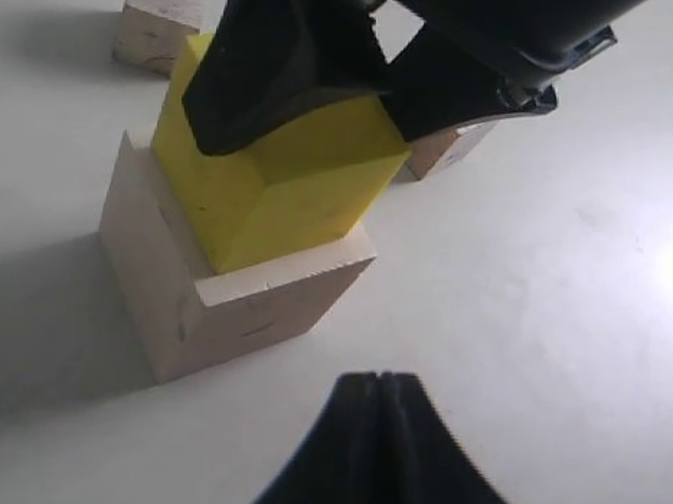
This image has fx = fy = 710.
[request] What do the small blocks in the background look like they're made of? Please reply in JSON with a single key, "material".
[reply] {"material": "wood"}
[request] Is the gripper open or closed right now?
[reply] It is closed around a yellow block.
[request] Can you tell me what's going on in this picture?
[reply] A black gripper is holding a yellow block on top of a larger pale block on a light surface, with parts of other blocks visible behind.
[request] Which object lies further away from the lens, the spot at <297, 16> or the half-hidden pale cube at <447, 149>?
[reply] The half-hidden pale cube at <447, 149>
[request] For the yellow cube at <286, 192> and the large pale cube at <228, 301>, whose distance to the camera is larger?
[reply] The large pale cube
